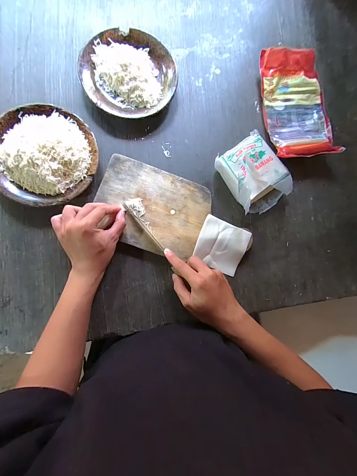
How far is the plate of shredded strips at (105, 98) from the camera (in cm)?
41.3
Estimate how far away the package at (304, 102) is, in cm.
46.0
